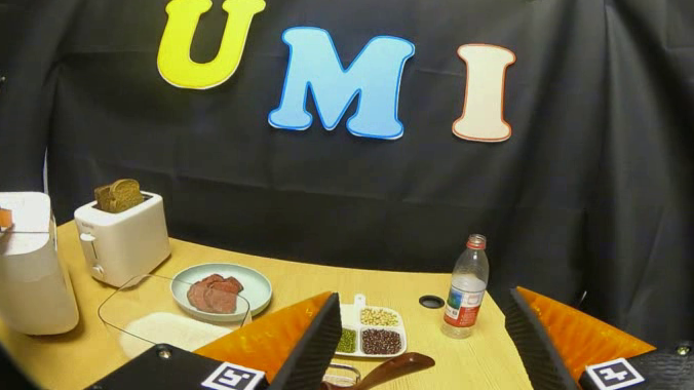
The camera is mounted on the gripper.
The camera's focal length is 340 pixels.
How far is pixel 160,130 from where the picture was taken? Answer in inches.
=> about 33 in
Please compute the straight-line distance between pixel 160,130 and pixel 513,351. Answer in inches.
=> about 41 in
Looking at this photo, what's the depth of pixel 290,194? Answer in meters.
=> about 0.86 m
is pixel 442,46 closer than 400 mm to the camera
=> nope
